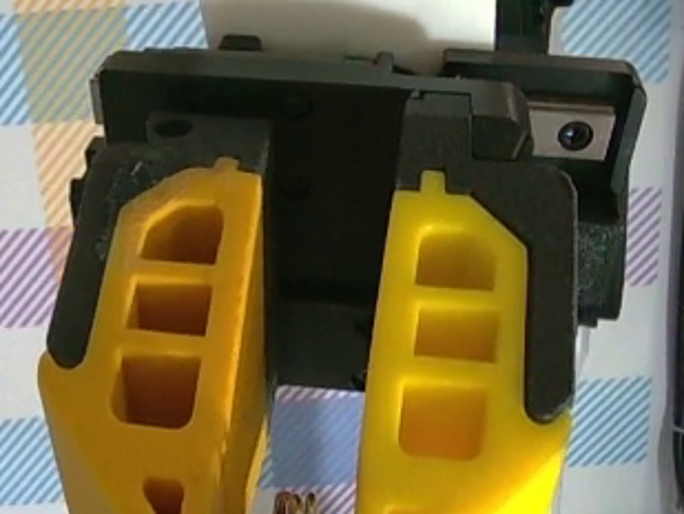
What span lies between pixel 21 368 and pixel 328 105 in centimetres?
69.6

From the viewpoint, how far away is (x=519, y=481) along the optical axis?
101 millimetres

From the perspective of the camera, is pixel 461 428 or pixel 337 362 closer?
pixel 461 428

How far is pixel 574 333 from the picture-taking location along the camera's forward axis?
0.113 meters

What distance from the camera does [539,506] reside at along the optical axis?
10.5 centimetres

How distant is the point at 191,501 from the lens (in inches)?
3.93

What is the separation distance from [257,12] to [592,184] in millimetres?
68

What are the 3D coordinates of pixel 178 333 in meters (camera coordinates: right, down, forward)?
(-0.022, 0.010, 0.118)

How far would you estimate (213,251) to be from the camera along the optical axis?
0.414 ft

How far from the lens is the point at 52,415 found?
10.7cm

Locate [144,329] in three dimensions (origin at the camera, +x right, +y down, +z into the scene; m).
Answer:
(-0.027, 0.010, 0.118)

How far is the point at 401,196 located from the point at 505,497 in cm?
4.4

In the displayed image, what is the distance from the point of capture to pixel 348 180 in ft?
0.485

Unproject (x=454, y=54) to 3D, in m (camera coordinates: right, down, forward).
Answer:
(0.020, -0.036, 0.157)

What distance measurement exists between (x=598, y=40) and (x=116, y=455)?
0.687 meters

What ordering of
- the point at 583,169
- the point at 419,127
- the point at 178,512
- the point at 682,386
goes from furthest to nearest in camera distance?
the point at 682,386, the point at 583,169, the point at 419,127, the point at 178,512

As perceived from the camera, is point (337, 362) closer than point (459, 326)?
No

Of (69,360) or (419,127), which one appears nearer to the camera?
(69,360)

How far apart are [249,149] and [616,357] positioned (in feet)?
2.344

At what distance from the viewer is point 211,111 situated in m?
0.143

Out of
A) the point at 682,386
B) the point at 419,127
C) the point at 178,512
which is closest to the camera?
the point at 178,512

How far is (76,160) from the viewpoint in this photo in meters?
0.714

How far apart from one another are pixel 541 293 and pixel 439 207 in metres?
0.019
